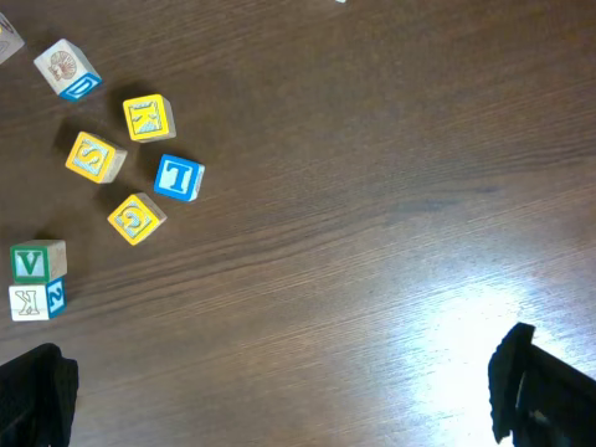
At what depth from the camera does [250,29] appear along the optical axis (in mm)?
328

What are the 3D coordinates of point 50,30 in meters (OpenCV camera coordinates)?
(-0.203, -0.159, 0.311)

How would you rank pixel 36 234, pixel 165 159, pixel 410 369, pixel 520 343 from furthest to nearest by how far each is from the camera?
1. pixel 410 369
2. pixel 36 234
3. pixel 165 159
4. pixel 520 343

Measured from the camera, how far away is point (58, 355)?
85mm

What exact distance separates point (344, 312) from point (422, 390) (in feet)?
0.350

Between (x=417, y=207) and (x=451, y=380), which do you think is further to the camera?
(x=451, y=380)

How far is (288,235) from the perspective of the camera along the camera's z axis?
35.2cm

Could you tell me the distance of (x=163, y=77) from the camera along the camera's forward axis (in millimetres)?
325

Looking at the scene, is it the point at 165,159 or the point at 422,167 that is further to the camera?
the point at 422,167

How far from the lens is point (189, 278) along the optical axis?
348 mm

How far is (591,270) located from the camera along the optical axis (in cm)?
38.4

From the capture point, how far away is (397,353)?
1.233ft

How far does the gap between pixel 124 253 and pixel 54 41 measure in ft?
0.608

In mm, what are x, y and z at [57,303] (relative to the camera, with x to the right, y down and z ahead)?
(-205, 69, 326)

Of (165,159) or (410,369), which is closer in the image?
(165,159)

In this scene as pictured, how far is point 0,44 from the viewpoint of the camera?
0.951 ft

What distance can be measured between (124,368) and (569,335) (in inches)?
16.04

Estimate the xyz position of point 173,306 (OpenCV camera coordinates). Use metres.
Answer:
(-0.111, 0.073, 0.350)

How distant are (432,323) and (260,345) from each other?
0.157 meters

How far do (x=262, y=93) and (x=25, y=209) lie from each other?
226 mm

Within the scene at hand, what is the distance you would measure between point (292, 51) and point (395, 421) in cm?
34.5

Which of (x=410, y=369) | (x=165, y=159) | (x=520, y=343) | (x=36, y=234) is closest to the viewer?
(x=520, y=343)

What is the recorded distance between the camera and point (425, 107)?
35.0cm
